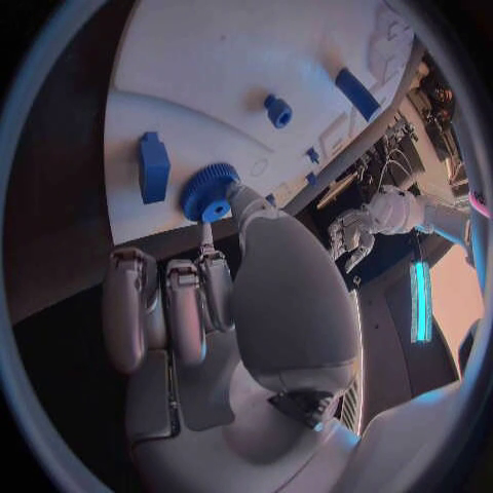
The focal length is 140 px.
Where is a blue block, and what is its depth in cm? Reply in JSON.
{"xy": [154, 165], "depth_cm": 5.0}
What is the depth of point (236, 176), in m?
0.120
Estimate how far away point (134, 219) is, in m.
0.096
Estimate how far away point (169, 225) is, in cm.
13.8
